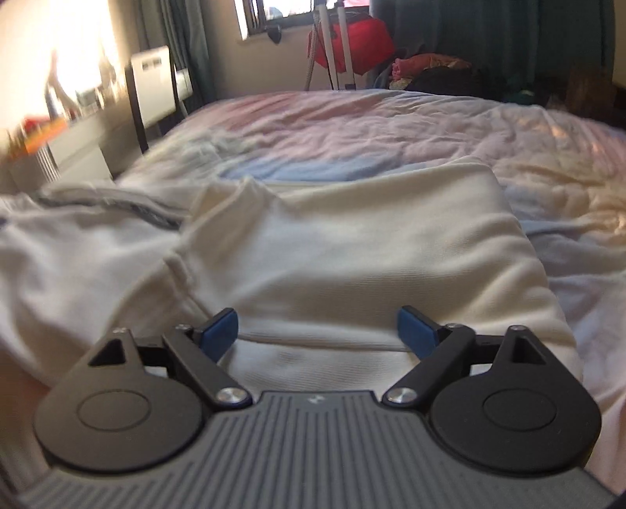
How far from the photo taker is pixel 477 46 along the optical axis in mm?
1150

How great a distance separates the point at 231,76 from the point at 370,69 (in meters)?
1.08

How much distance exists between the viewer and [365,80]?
1343mm

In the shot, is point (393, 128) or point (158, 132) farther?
point (158, 132)

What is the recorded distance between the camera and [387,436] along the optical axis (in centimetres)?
4.8

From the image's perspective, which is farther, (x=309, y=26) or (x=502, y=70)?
(x=309, y=26)

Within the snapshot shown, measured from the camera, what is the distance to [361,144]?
1.409 ft

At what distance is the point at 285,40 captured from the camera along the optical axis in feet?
4.98

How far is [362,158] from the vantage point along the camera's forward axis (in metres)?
0.39

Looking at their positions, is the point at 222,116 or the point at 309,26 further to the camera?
the point at 309,26

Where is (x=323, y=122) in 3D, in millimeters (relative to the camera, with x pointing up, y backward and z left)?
(243, -526, -8)

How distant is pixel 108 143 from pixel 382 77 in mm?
1458

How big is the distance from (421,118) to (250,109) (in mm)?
378

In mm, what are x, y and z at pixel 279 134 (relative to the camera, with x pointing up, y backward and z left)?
(210, -503, 73)

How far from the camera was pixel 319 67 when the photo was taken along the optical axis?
1564mm

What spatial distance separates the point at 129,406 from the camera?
0.05 m

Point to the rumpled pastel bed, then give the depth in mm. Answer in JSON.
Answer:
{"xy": [391, 129], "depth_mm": 468}

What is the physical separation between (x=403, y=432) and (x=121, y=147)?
184.6 centimetres
